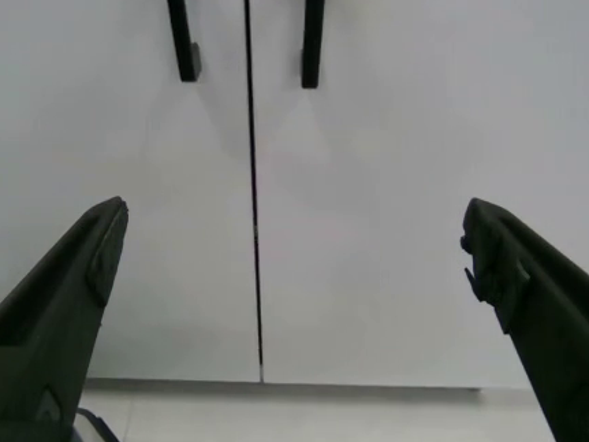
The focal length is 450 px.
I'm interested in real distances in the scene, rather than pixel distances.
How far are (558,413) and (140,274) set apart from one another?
0.405 metres

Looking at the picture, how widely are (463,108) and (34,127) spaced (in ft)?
0.981

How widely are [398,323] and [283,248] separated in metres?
0.182

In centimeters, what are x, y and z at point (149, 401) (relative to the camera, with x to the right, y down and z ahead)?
(-22.9, 28.4, 68.7)

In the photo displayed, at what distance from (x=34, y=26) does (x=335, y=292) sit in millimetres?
339

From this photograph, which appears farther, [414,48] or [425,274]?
[425,274]

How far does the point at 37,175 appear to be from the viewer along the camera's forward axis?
34.4 centimetres

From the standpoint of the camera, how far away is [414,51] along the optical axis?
0.277m

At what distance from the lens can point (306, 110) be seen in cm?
30.5

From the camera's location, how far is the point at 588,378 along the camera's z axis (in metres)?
0.079

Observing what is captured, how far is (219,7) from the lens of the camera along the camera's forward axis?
255mm

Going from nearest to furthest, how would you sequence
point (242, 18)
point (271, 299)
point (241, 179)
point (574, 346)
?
point (574, 346), point (242, 18), point (241, 179), point (271, 299)

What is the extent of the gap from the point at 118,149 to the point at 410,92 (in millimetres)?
210

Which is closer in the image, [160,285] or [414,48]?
[414,48]

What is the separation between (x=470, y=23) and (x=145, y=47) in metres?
0.192

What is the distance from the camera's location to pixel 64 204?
0.367 meters

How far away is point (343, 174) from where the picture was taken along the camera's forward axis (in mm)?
347

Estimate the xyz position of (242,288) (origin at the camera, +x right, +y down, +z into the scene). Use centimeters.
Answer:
(-5.4, 6.8, 45.2)

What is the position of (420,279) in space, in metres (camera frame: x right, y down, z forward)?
(0.121, 0.058, 0.444)

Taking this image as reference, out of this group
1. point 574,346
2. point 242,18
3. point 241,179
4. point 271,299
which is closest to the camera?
point 574,346

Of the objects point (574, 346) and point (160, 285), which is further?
point (160, 285)

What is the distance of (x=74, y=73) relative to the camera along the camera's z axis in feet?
0.914

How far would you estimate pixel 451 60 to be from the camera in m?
0.281
